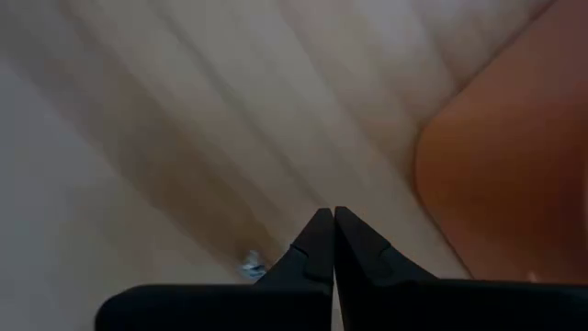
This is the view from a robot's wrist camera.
How much distance separates the camera from pixel (x=231, y=17)?
a) 0.037 m b) 0.121 m c) 0.067 m
Answer: b)
How much distance separates the camera from the single small silvery battery at (x=252, y=268)?
a) 0.063 m b) 0.128 m
Answer: b)
What's the depth to the orange bin at (x=502, y=157)?
a) 0.103 m b) 0.064 m
Answer: a)
how far the orange bin at (x=502, y=157) from the single small silvery battery at (x=252, y=268)
a) 0.491 m b) 0.226 m c) 0.104 m
Answer: c)
From the camera, how far is pixel (x=169, y=230)?
a) 0.118 m b) 0.056 m
Answer: a)
Is pixel (x=303, y=165) in excess of 0.06 m from the lens?
a) Yes b) No
Answer: a)
